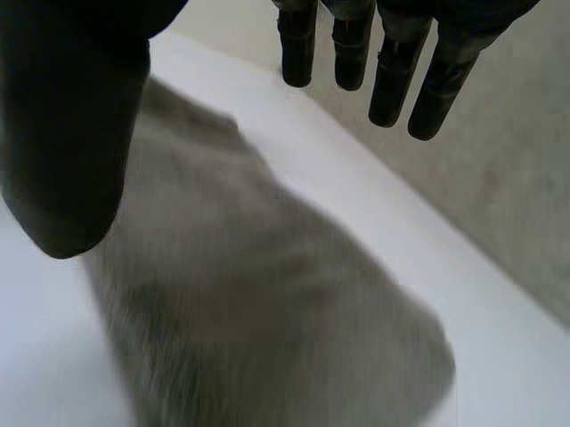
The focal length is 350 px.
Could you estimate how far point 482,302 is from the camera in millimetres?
453

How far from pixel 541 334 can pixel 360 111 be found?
0.536 meters

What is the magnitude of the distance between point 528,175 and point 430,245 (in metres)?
0.219

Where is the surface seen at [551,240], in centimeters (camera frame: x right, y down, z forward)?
(42.2, 4.7, 54.3)

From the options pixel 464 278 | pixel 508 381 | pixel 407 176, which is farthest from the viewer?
pixel 407 176

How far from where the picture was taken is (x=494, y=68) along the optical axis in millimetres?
600

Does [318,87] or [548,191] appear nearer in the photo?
[548,191]

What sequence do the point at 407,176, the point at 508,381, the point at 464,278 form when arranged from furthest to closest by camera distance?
the point at 407,176 → the point at 464,278 → the point at 508,381

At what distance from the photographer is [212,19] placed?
30.13 inches

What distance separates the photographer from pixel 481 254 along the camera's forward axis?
0.602m

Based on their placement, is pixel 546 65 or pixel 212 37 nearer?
pixel 546 65

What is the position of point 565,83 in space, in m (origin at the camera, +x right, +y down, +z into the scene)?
(0.435, -0.195, 0.532)

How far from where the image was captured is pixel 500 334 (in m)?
0.407

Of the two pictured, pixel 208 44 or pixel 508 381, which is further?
pixel 208 44

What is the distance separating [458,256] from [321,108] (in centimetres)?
48.6

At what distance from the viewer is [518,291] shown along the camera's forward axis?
1.829 ft

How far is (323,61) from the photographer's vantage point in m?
0.865

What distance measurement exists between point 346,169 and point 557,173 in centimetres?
32.3

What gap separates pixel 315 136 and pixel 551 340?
468 mm

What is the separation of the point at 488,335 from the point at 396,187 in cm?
32.6

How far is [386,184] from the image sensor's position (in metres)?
0.643

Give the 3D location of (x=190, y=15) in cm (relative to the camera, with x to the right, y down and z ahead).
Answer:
(-19.4, -41.3, 73.7)

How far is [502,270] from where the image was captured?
1.926 ft
